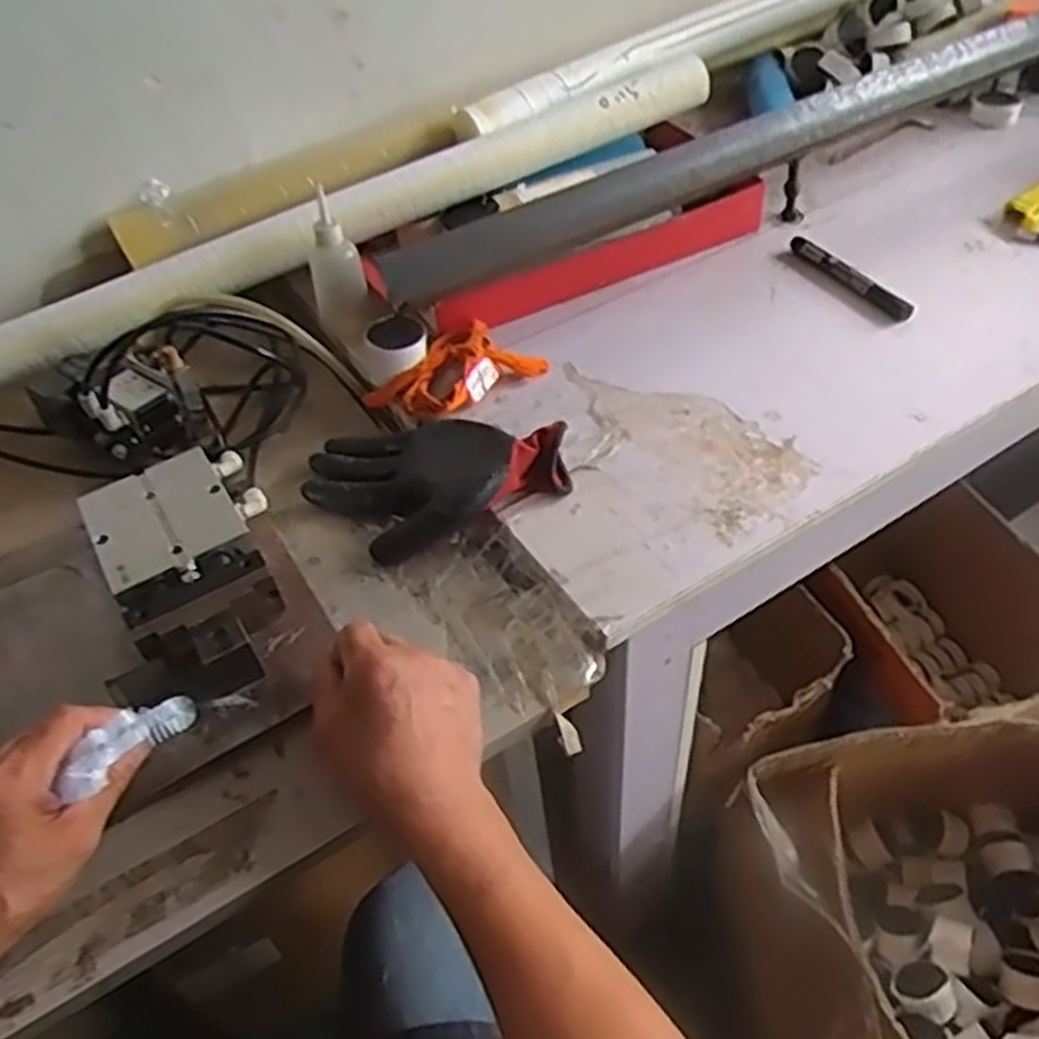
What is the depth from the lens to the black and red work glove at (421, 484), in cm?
65.5
